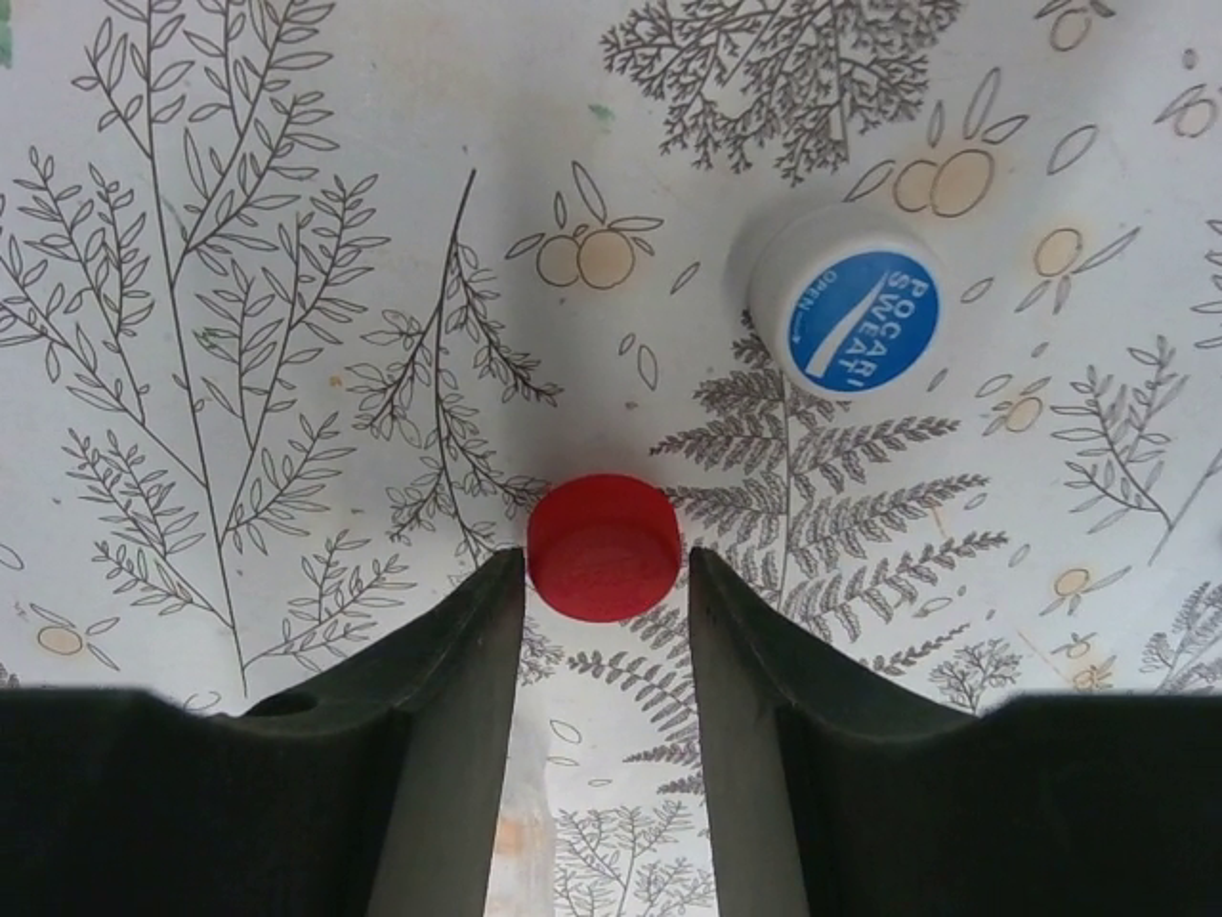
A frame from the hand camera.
Sliding the bottle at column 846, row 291 over to the red cap at column 604, row 549 would move it in the image in this vertical direction: down.
Left/right direction to push the red cap at column 604, row 549 to the bottle: right.
